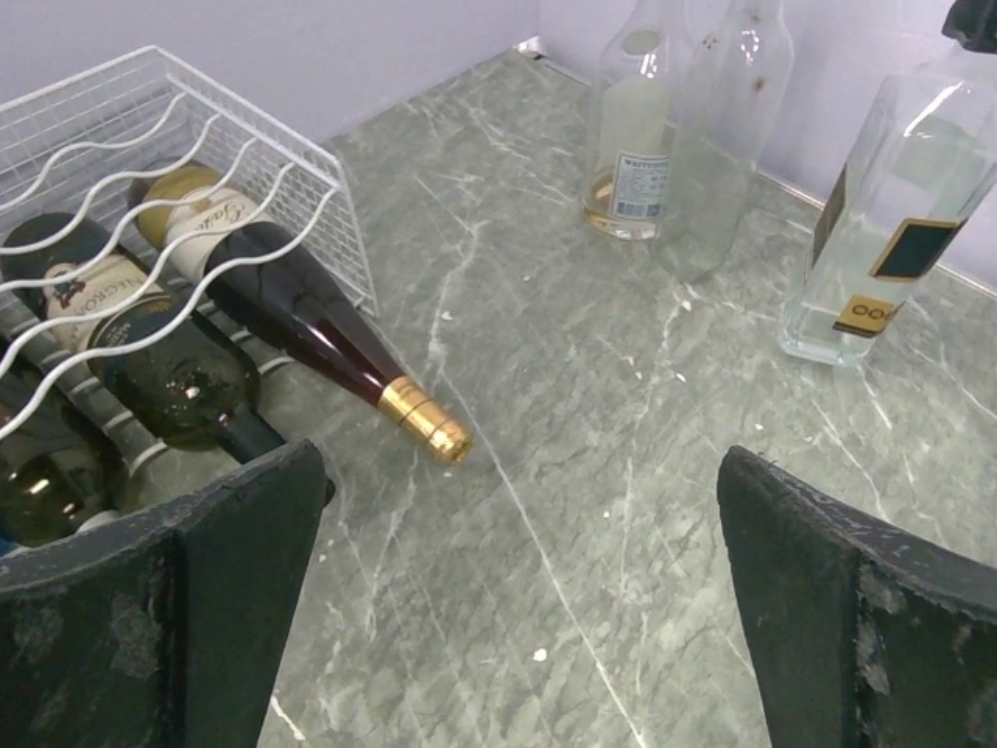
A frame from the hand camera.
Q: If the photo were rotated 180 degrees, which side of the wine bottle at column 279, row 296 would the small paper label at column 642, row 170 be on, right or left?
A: left
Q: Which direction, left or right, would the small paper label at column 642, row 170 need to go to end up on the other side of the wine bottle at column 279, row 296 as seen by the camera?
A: left
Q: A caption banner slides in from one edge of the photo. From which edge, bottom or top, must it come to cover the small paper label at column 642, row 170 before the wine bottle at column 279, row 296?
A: top
